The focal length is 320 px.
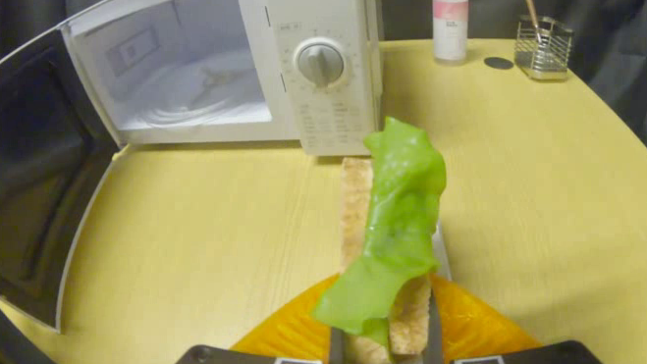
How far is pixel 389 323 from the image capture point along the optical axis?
101 millimetres

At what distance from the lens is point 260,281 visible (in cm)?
27.3

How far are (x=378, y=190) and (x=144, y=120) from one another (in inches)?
17.36

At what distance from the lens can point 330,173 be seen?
0.355m

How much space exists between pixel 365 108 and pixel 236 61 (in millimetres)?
200

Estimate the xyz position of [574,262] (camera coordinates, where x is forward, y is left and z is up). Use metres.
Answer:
(0.212, -0.221, -0.094)

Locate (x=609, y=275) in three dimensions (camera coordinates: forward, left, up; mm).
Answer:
(189, -251, -111)

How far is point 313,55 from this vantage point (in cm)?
25.1

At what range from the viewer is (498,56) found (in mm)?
499

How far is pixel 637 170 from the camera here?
24.9 cm

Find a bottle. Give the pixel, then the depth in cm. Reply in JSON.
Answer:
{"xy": [449, 15], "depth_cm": 42.5}

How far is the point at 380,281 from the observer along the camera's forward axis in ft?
0.340

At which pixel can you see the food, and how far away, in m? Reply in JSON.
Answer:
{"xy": [384, 247], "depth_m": 0.109}

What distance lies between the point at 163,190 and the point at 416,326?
0.378 m

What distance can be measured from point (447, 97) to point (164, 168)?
17.06 inches

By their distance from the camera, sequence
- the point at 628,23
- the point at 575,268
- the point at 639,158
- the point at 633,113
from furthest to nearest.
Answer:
the point at 633,113
the point at 628,23
the point at 639,158
the point at 575,268

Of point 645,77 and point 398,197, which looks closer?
point 398,197

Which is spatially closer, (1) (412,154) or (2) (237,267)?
(1) (412,154)

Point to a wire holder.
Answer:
[542, 48]

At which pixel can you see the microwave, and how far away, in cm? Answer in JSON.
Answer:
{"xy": [320, 41], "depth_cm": 24.4}

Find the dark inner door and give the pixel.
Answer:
(16, 179)

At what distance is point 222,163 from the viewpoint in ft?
1.314
